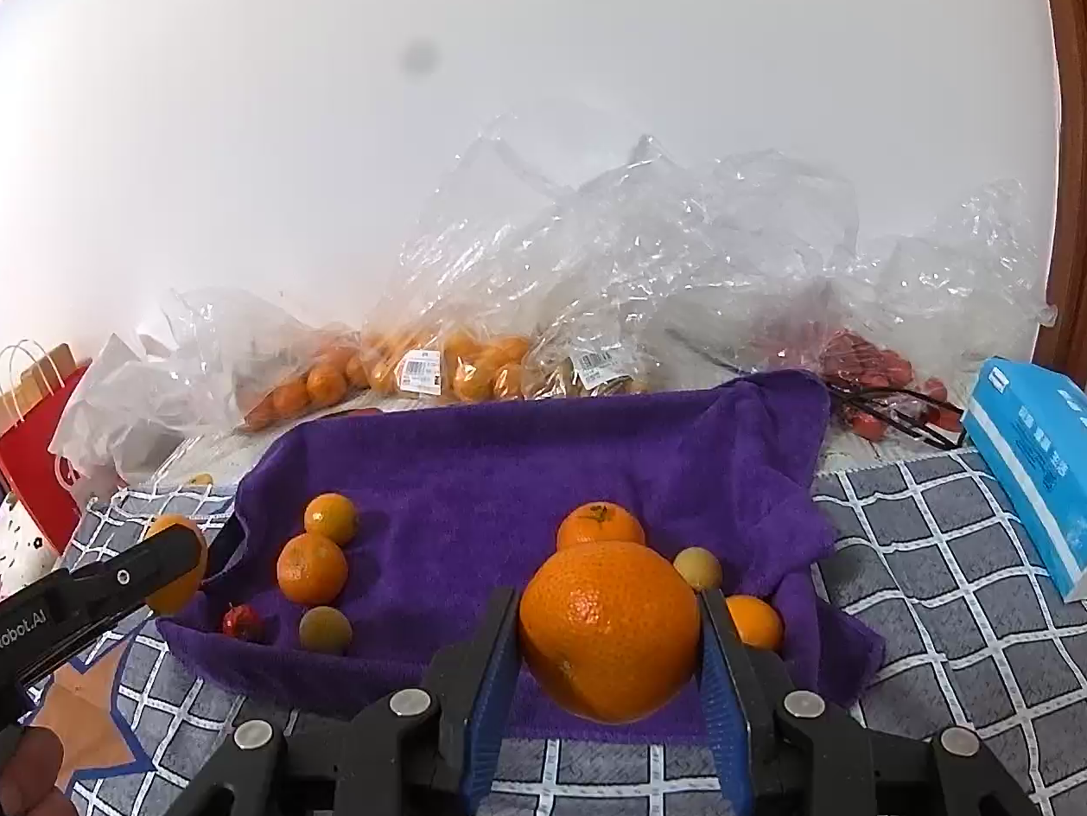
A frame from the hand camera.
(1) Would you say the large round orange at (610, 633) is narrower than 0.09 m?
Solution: Yes
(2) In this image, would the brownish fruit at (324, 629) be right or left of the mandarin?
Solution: left
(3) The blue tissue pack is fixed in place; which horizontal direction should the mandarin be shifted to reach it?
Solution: right
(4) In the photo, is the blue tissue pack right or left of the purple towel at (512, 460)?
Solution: right
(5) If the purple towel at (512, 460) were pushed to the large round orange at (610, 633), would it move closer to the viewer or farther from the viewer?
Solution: closer
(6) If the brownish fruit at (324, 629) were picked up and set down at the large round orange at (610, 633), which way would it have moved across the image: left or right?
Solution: right
